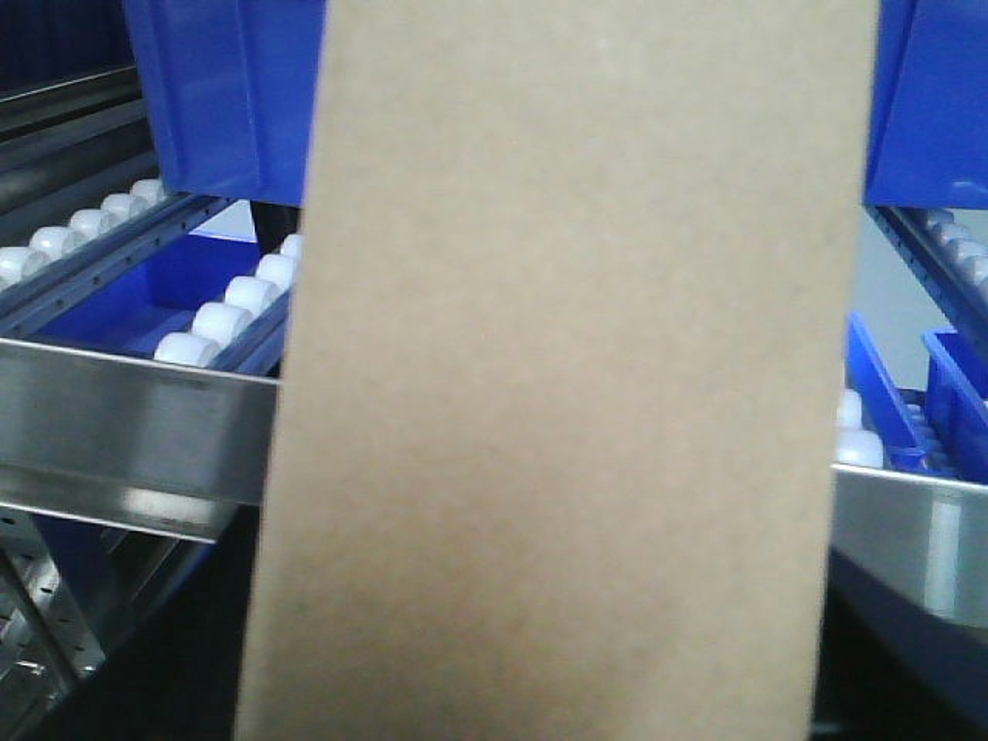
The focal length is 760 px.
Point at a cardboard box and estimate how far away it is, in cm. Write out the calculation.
Position in the image: (571, 372)
Endpoints: (287, 345), (839, 396)
Span in pixels = √((839 - 287)² + (396 - 345)²) = 554 px
Real span ≈ 5.5 cm
Depth = focal length × real span / span in pixels = 760 × 5.5 / 554 = 7.5 cm
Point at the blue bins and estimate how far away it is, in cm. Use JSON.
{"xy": [218, 93], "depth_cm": 53.4}
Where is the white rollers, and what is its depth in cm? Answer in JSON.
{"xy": [218, 324], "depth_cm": 42.1}
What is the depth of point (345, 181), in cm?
7.6
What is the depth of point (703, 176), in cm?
7.5
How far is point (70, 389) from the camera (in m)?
0.359
